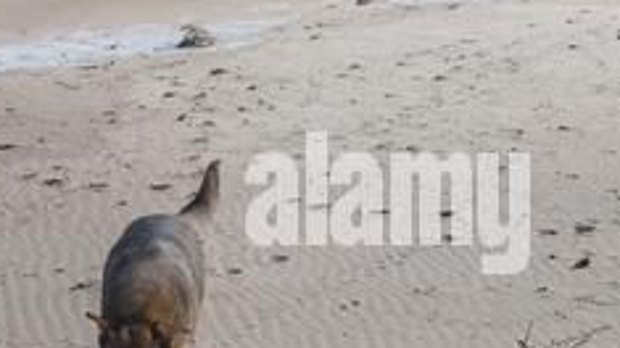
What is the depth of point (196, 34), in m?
17.258
